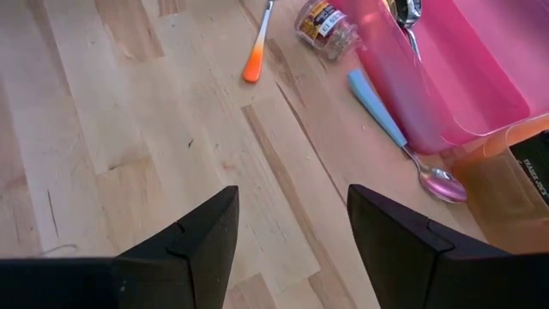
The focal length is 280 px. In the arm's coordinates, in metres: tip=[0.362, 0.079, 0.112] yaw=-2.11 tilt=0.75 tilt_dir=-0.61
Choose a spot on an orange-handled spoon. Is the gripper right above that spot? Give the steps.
Orange-handled spoon: at (252, 69)
Where the gripper would land: (275, 234)
Offset right in the picture ≈ -0.024 m
Offset up in the picture ≈ 0.155 m
Picture right, in the arm's axes = (cos(yaw), sin(yaw)) = (cos(-2.11), sin(-2.11)) = (-0.513, -0.858)
Picture up, in the arm's axes = (-sin(yaw), cos(yaw)) = (0.858, -0.513)
Move = offset right · picture right + offset up · picture up = -0.024 · (-0.513, -0.858) + 0.155 · (0.858, -0.513) = (0.145, -0.059) m
Goal = tip + move = (0.362, 0.079) + (0.145, -0.059) = (0.507, 0.020) m
Distance to move = √(0.145² + (-0.059)²) = 0.157 m
Lined up (within 0.02 m)? 0.157 ≥ 0.02, so no
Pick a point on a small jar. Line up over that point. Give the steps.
Small jar: at (322, 27)
Where the gripper would land: (275, 234)
Offset right in the picture ≈ 0.042 m
Offset up in the picture ≈ 0.186 m
Picture right, in the arm's axes = (cos(yaw), sin(yaw)) = (cos(-2.11), sin(-2.11)) = (-0.513, -0.858)
Picture up, in the arm's axes = (-sin(yaw), cos(yaw)) = (0.858, -0.513)
Move = offset right · picture right + offset up · picture up = 0.042 · (-0.513, -0.858) + 0.186 · (0.858, -0.513) = (0.138, -0.131) m
Goal = tip + move = (0.362, 0.079) + (0.138, -0.131) = (0.500, -0.052) m
Distance to move = √(0.138² + (-0.131)²) = 0.190 m
Already lined up (within 0.02 m)? 0.190 ≥ 0.02, so no
